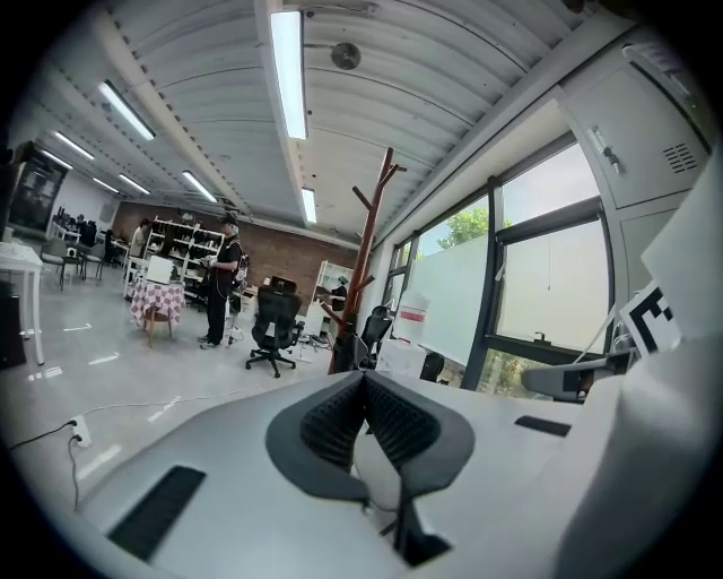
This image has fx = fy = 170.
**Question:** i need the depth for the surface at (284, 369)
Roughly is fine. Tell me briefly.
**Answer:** About 2.0 m from the camera.

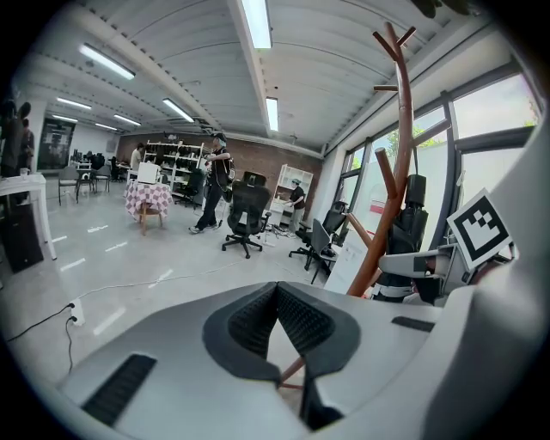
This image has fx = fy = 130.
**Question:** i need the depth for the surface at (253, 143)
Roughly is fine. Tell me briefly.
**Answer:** About 3.9 m from the camera.

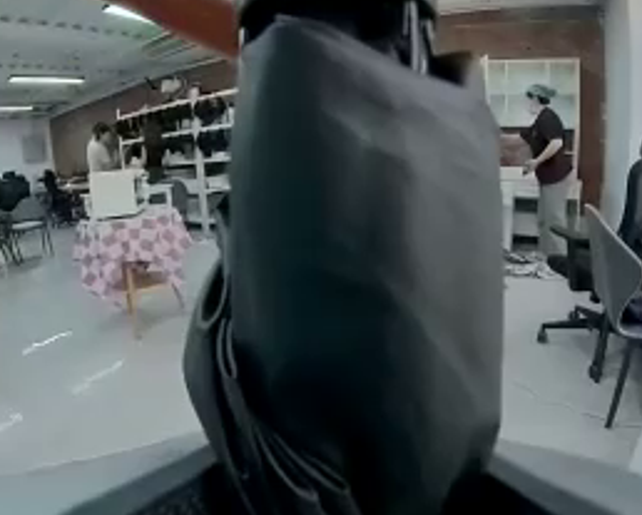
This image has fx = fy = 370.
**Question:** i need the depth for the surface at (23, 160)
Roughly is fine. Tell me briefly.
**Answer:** About 5.2 m from the camera.

